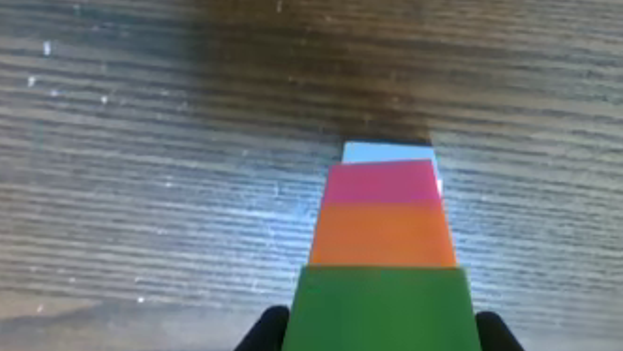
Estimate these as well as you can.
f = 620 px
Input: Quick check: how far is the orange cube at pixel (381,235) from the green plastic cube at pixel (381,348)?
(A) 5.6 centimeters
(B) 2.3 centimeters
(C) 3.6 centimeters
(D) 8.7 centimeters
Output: C
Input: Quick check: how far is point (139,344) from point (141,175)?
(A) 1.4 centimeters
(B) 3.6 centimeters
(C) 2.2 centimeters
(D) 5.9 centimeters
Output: D
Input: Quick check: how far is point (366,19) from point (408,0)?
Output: 1.2 centimeters
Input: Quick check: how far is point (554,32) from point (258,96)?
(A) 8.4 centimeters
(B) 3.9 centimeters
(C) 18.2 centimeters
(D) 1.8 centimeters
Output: A
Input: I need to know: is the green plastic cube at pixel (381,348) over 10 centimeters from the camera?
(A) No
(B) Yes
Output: A
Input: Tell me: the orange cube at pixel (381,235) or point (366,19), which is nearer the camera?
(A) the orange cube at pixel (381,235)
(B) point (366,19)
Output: A
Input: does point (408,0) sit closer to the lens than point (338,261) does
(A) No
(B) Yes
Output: A
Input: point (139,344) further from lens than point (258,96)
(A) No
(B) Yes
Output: B
